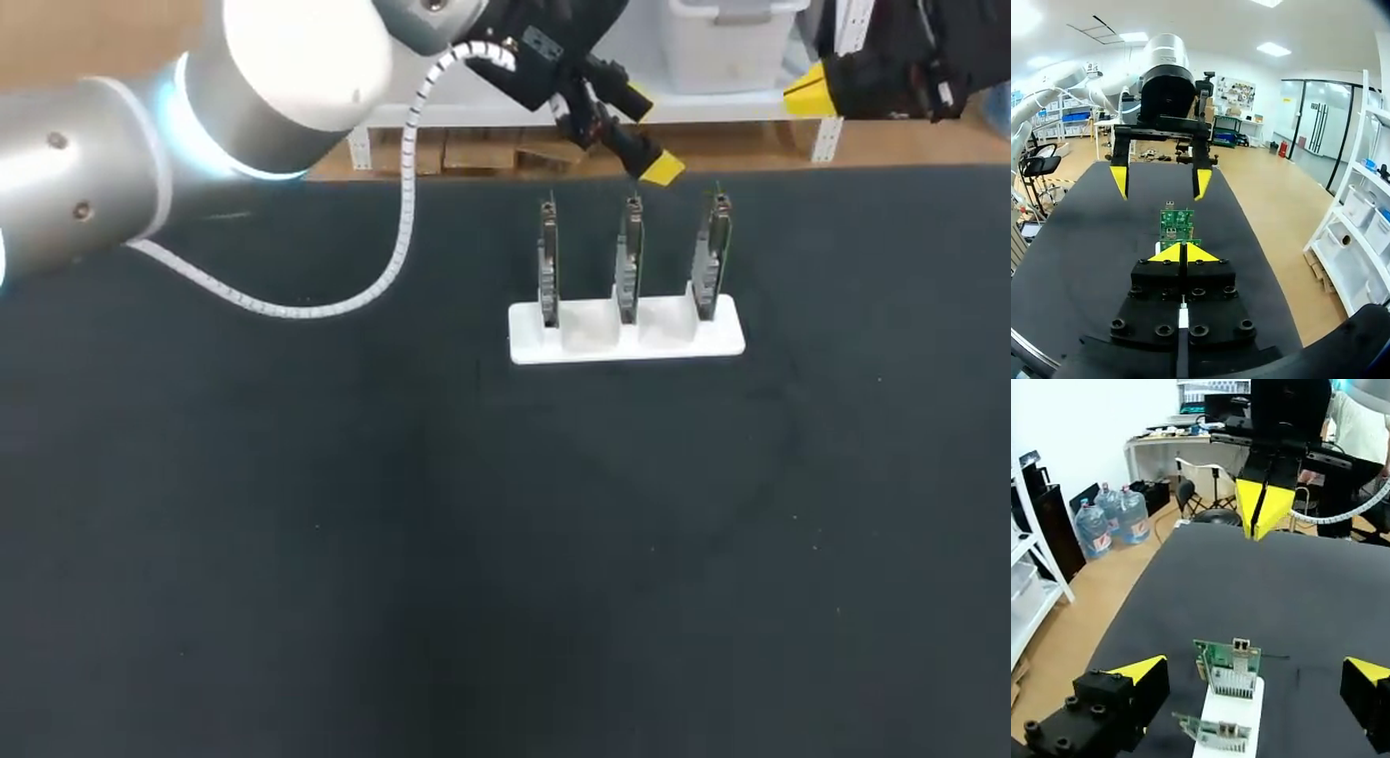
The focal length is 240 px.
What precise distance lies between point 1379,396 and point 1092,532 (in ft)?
6.499

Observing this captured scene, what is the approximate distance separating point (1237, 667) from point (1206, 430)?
2584 mm

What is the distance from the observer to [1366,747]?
0.667 feet

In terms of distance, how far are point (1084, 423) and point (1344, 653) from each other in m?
2.541

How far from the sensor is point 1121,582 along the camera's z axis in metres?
1.688

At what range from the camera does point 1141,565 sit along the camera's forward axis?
182.0 centimetres

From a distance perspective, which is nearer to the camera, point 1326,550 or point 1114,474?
point 1326,550

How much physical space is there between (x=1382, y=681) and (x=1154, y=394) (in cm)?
332.6

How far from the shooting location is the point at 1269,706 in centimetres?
29.0

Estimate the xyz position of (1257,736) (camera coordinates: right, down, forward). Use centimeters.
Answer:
(6.2, 22.4, 25.6)

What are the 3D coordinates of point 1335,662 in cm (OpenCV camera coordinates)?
(21.2, 15.5, 32.1)

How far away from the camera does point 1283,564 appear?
518 mm

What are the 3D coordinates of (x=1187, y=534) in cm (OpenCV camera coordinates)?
(-3.7, -9.1, 65.0)

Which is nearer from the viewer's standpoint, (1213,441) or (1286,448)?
(1286,448)

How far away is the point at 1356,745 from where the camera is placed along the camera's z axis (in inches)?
8.28

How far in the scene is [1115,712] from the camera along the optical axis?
66mm

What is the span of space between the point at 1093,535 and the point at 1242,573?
5.495 ft

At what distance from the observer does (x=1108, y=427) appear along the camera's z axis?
2.097 meters

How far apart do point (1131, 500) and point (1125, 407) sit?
4.315 ft

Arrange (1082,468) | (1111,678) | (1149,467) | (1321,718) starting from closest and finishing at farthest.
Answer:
(1111,678) → (1321,718) → (1082,468) → (1149,467)

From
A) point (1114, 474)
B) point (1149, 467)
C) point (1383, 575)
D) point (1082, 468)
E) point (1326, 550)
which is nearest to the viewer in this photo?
point (1383, 575)

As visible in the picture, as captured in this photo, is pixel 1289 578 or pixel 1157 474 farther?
pixel 1157 474

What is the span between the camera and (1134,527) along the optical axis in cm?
196.7
